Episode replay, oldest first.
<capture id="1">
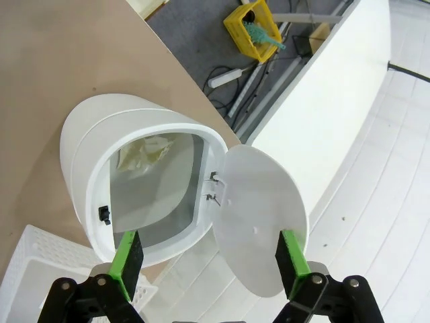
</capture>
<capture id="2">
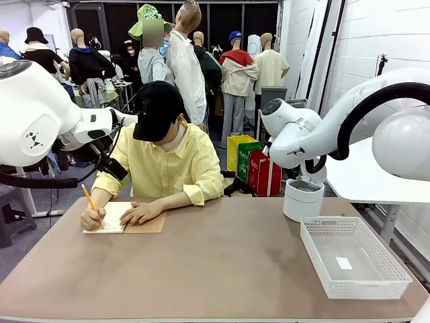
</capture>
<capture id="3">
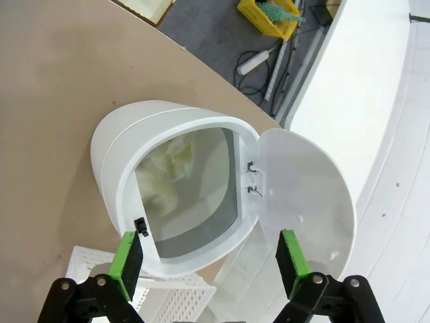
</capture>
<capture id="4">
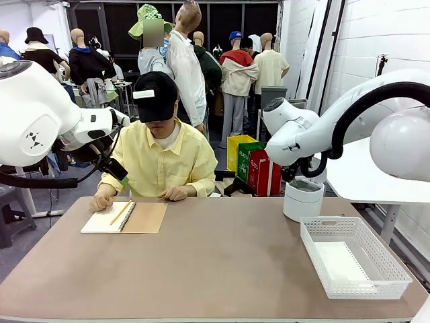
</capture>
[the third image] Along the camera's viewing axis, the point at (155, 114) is one hundred seventy-eight millimetres out.
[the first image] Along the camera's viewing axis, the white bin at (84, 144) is one hundred sixty-two millimetres out.
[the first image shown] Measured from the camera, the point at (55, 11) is one hundred sixty-eight millimetres away.
